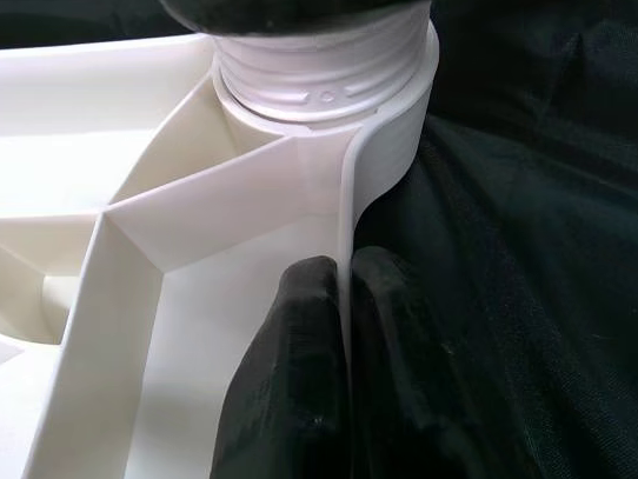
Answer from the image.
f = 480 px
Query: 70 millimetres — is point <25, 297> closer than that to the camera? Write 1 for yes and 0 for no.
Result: 0
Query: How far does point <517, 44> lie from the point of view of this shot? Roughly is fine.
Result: 18 centimetres
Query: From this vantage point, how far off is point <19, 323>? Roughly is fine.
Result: 13 centimetres
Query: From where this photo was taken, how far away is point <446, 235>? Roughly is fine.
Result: 14 centimetres
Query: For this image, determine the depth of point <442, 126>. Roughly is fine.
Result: 16 centimetres
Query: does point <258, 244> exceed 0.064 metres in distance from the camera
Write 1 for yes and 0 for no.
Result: 1
